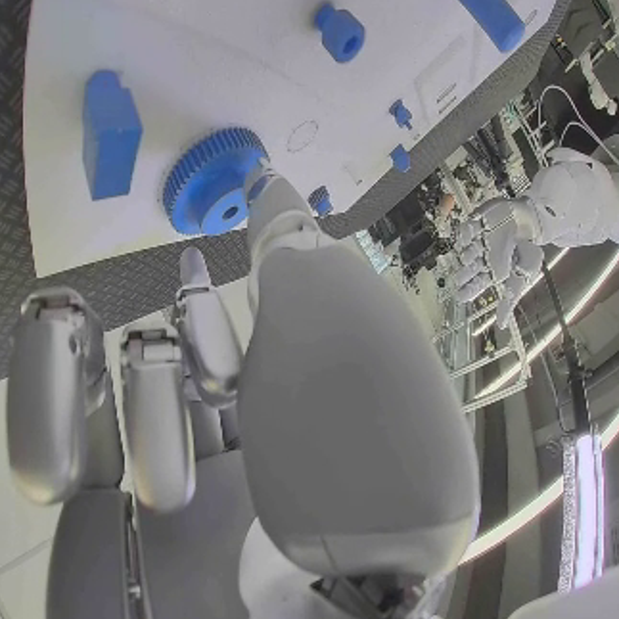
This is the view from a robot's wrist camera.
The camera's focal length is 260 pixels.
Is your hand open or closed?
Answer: Your hand is partly open, with the fingers spread apart from the thumb.
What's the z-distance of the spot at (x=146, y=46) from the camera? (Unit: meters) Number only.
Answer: 0.051
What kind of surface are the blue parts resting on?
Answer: They are resting on a white, flat board or tabletop with a dark textured border.
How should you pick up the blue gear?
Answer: Grip it by opposite sides of its rim.
